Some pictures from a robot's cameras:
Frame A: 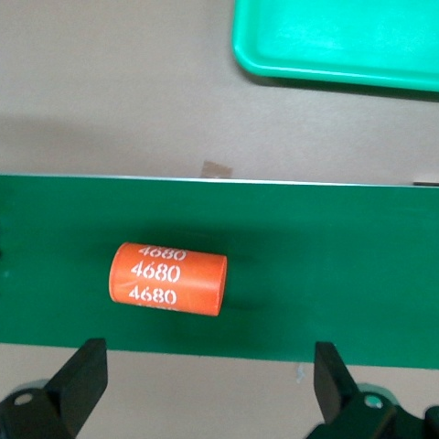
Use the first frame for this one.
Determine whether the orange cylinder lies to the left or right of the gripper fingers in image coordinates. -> left
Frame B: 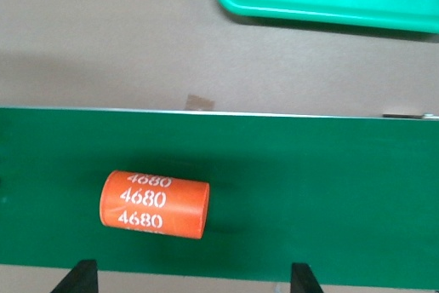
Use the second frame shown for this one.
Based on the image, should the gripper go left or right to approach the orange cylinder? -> left
